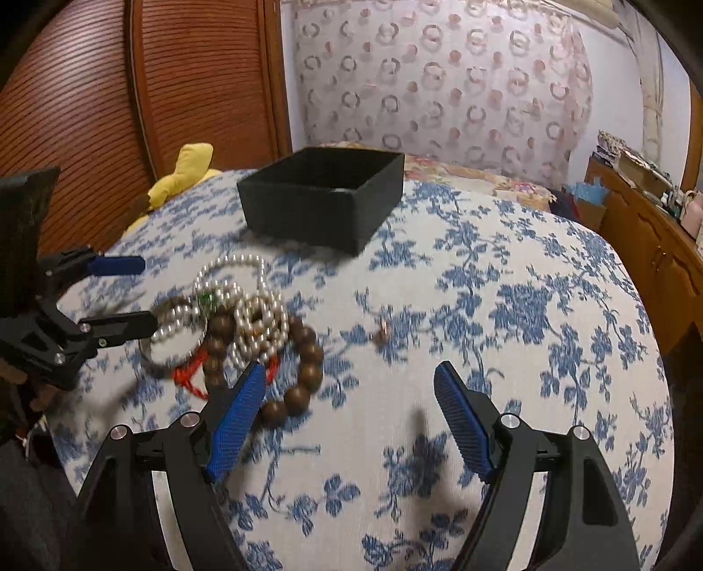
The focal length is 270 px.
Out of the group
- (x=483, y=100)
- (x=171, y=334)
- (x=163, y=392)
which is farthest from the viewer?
(x=483, y=100)

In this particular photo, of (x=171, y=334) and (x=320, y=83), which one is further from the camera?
(x=320, y=83)

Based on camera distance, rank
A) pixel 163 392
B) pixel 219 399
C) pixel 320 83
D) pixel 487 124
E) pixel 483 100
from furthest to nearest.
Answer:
pixel 320 83 > pixel 487 124 > pixel 483 100 > pixel 163 392 > pixel 219 399

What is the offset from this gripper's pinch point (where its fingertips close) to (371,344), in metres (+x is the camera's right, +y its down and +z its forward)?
(0.012, -0.007, 0.033)

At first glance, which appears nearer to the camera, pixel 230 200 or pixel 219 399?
pixel 219 399

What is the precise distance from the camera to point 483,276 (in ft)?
0.656

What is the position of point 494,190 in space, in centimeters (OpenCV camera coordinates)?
(64.3, -46.9, 101.8)

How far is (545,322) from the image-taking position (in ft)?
0.531

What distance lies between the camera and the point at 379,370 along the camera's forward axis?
5.90 inches

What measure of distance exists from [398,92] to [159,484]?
88.49 inches

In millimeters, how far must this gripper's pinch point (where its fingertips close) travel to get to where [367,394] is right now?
21

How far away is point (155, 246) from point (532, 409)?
402 millimetres

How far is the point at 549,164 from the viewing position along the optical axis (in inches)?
56.18

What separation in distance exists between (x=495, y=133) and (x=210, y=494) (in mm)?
2201

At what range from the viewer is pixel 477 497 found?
0.092 meters

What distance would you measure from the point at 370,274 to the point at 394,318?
4.7cm

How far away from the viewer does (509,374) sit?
0.455ft

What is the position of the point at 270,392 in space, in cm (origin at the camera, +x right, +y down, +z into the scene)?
(-4.5, 5.5, 14.2)

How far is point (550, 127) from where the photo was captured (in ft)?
4.076

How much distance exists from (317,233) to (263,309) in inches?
3.74

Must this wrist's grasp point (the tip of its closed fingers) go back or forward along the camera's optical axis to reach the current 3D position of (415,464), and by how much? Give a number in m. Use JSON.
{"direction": "back", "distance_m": 0.020}

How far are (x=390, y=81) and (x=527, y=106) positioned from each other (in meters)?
1.029

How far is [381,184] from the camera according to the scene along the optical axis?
22.4cm

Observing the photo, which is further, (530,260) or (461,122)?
(461,122)

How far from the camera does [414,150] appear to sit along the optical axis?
1.864 metres

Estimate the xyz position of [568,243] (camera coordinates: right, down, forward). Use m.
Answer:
(0.251, -0.060, 0.233)

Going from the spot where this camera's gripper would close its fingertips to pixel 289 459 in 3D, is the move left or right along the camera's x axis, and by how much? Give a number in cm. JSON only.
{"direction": "left", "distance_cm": 3.1}
